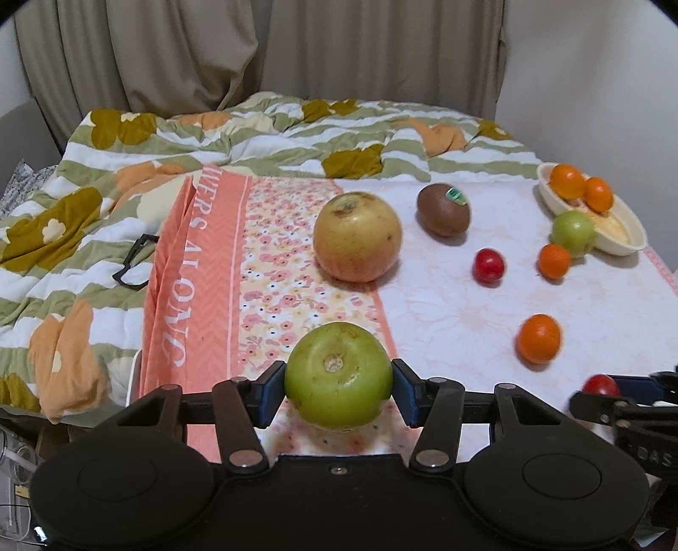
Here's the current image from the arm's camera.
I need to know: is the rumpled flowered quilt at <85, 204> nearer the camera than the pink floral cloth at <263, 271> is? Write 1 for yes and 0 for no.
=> 0
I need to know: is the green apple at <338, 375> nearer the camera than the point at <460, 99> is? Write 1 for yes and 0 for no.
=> 1
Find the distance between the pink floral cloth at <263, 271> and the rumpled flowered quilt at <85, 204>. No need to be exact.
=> About 72 centimeters.
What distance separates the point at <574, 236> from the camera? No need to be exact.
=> About 26 centimeters.
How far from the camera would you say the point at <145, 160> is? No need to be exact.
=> About 70 centimeters.
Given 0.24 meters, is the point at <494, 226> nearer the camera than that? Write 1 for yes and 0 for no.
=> 0
